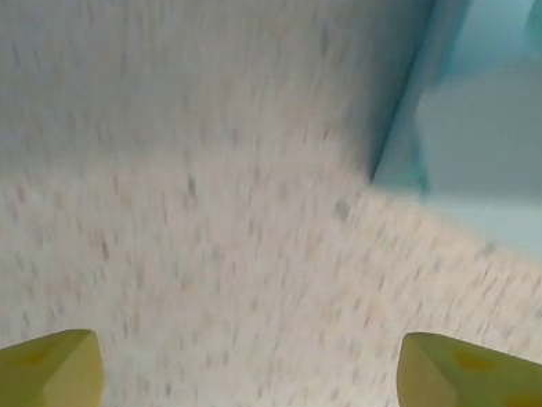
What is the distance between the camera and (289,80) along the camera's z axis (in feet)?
0.742

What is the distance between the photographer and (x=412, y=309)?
23.8cm

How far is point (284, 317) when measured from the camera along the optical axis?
8.75 inches

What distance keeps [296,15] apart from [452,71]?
0.070 meters

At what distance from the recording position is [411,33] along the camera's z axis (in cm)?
24.2

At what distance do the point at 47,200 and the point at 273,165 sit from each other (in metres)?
0.089

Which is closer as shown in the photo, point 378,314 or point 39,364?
point 39,364

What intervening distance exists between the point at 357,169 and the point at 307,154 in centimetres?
2.3

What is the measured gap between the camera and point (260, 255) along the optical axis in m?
0.220

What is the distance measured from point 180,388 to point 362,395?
0.248ft

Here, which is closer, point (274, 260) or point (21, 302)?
point (21, 302)

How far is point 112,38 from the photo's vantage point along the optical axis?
207 mm

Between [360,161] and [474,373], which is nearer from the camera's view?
[474,373]

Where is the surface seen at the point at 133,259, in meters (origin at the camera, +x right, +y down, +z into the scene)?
(-0.053, 0.021, 0.207)

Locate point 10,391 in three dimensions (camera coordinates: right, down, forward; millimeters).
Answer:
(-34, 24, 69)

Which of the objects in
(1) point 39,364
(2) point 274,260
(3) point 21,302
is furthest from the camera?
(2) point 274,260

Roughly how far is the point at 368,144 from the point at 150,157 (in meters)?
0.094

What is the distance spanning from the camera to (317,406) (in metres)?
0.225

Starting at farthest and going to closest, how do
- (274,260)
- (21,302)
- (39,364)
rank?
(274,260) → (21,302) → (39,364)

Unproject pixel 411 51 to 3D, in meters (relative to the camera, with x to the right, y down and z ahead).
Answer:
(0.063, -0.069, 0.242)

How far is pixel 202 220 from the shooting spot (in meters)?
0.214

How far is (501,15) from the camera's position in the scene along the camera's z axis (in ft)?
0.693

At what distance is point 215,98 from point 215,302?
0.267 ft
